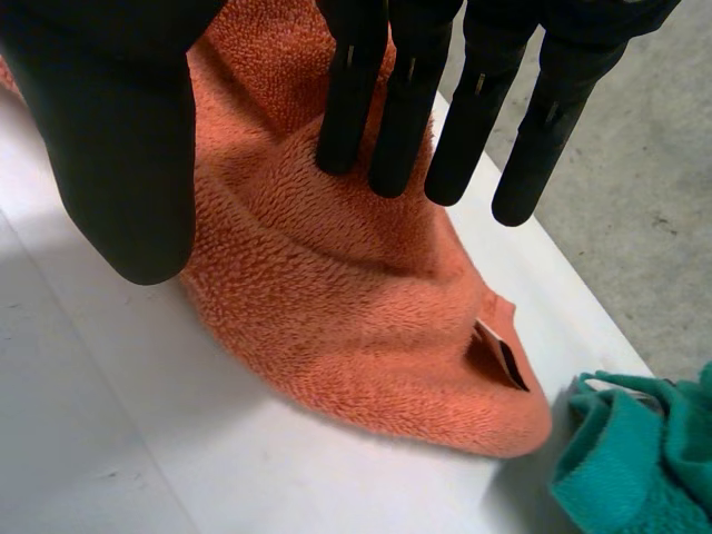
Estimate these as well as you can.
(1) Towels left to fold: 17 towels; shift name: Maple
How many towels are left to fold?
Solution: There are 17 towels left to fold.
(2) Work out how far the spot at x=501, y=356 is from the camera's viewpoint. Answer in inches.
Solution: About 7.8 inches.
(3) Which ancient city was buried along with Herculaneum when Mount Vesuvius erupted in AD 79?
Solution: Pompeii
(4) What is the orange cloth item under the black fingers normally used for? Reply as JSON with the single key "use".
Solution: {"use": "drying or wiping things"}
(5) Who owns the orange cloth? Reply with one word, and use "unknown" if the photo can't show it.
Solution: Unknown
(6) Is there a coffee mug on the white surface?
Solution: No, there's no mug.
